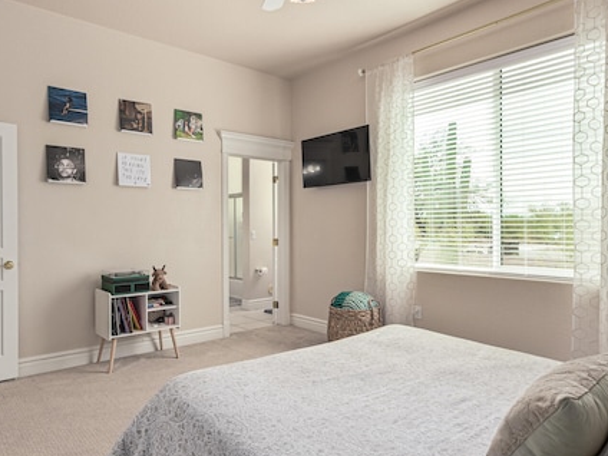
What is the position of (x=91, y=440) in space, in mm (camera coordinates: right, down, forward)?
(-1160, 1158, 2273)

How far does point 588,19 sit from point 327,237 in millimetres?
2676

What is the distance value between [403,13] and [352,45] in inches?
27.3

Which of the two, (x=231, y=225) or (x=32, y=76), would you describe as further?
(x=231, y=225)

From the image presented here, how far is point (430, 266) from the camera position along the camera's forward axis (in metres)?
3.82

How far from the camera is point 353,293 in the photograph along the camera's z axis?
12.8 feet

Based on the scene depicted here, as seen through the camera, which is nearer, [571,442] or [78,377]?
[571,442]

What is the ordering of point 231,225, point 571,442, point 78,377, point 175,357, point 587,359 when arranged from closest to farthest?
1. point 571,442
2. point 587,359
3. point 78,377
4. point 175,357
5. point 231,225

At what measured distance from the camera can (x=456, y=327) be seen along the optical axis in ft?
12.1

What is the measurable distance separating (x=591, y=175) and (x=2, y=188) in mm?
3950

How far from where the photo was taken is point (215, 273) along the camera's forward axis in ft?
14.6

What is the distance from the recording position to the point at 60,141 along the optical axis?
3381mm

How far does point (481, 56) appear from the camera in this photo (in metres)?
3.53

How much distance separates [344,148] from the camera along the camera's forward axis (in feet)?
14.3

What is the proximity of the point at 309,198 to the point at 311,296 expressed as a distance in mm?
1067

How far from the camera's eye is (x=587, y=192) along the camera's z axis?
2.91 metres

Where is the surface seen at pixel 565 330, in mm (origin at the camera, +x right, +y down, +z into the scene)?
(1707, 678, 3110)

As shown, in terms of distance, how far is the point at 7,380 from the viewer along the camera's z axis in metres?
3.04

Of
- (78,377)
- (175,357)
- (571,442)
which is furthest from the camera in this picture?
(175,357)

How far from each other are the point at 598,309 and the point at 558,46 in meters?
1.72

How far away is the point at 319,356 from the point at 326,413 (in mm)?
602

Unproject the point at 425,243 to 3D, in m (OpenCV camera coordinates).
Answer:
(1.01, 0.13, 3.87)
